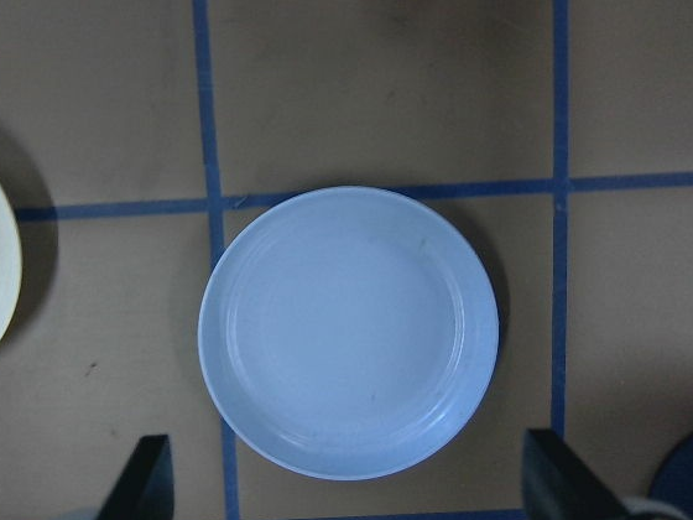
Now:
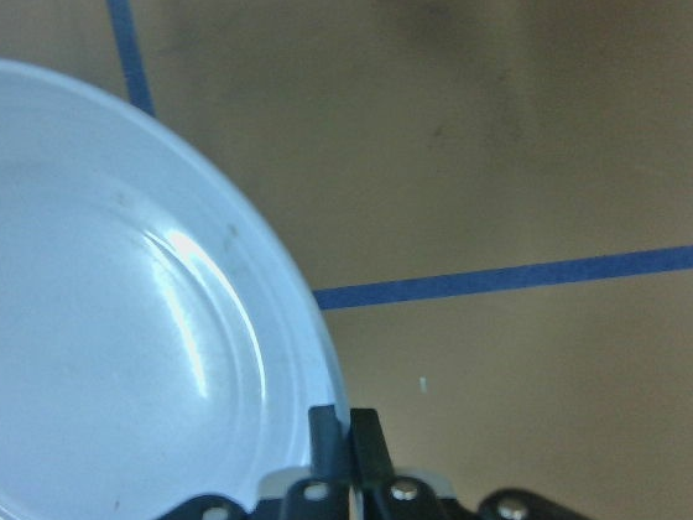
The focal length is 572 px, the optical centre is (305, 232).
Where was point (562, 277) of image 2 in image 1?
[458, 192]
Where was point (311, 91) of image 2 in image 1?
[316, 58]
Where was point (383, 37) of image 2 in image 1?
[364, 31]
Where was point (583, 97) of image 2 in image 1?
[477, 82]
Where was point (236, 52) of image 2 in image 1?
[272, 27]
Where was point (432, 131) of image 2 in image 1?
[388, 92]
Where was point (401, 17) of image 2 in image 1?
[377, 21]
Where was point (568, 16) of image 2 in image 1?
[471, 34]
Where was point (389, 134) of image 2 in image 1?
[362, 91]
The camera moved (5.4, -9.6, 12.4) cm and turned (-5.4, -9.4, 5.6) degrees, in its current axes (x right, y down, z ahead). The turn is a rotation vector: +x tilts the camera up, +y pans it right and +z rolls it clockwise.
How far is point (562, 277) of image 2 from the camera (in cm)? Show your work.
Match in image 1: (458, 192)
Lens distortion: small
With the camera's turn undone = (458, 192) rotated by (5.4, 9.4, -5.6) degrees = (559, 112)
Parallax in y = 112 − 277 = -165 px
Pixels from centre = 112 − 232 = -120 px
Depth = (focal length × move down − pixels from centre × move ahead) ÷ parallax = (572 × (-9.6) − (-120) × 12.4) ÷ (-165) = (-5491.2 − (-1488)) ÷ (-165) = -4003.2 ÷ (-165) = 24.3 cm
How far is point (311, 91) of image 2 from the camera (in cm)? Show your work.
Match in image 1: (316, 58)
Lens distortion: small
With the camera's turn undone = (316, 58) rotated by (5.4, 9.4, -5.6) degrees = (392, -11)
Parallax in y = -11 − 91 = -102 px
Pixels from centre = -11 − 232 = -243 px
Depth = (focal length × move down − pixels from centre × move ahead) ÷ parallax = (572 × (-9.6) − (-243) × 12.4) ÷ (-102) = (-5491.2 − (-3013.2)) ÷ (-102) = -2478 ÷ (-102) = 24.3 cm
